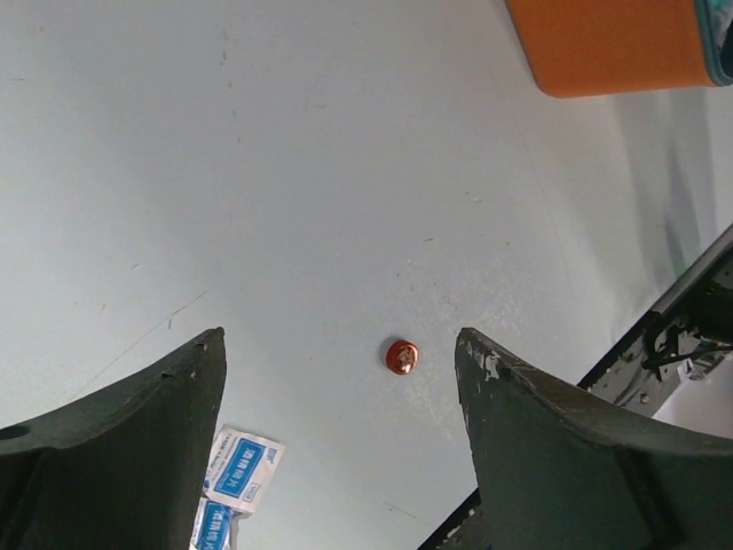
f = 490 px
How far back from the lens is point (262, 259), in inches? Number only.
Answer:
12.1
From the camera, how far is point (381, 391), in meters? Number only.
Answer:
0.380
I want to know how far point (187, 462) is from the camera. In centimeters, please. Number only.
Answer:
10.9
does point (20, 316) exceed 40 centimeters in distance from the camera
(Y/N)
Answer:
N
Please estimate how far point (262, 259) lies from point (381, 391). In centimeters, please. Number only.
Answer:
14.5
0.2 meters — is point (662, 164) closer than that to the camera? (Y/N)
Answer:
N
